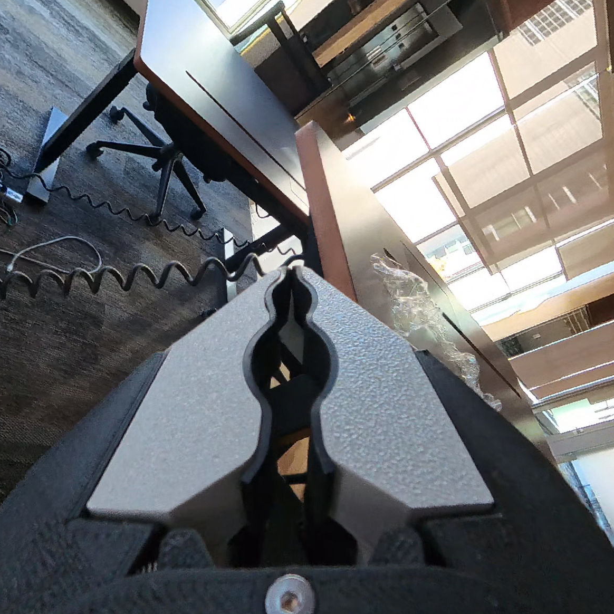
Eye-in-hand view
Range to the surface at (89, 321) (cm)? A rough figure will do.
156

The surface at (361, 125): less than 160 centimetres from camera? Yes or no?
no

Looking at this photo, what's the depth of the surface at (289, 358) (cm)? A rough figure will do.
55

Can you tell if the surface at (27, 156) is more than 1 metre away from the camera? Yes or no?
yes

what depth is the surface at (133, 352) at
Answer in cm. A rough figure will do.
166

